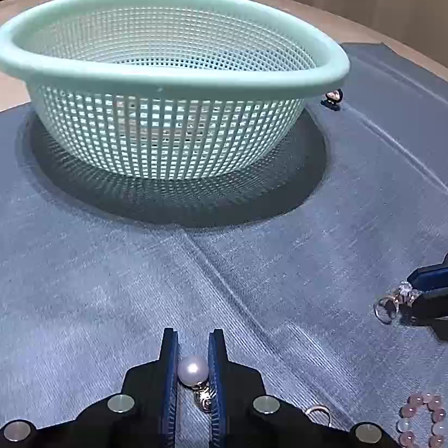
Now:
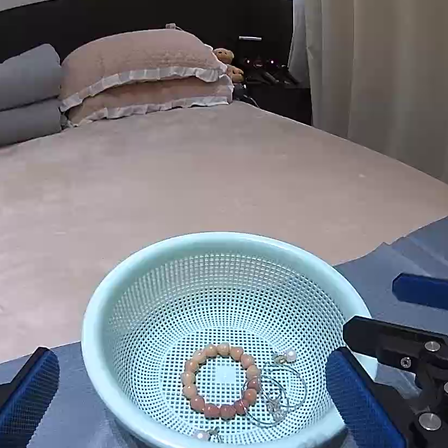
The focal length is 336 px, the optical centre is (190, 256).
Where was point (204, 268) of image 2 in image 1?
[130, 20]
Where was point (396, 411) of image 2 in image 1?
on the gripper
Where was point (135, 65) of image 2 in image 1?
out of view
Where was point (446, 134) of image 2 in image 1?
[373, 2]
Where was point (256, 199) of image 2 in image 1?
hidden
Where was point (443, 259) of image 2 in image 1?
[382, 63]
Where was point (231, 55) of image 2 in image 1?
out of view
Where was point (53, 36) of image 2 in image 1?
out of view
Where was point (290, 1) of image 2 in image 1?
out of view
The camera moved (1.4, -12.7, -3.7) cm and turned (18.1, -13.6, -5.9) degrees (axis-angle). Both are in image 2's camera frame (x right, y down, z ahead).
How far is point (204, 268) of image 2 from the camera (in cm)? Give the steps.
Same point in image 1: (130, 20)
Lens distortion: too large to triangulate
Depth: about 31.3 cm
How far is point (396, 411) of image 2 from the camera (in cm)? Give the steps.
Same point in image 1: it moves with the camera, so can't triangulate
Depth: about 7.0 cm
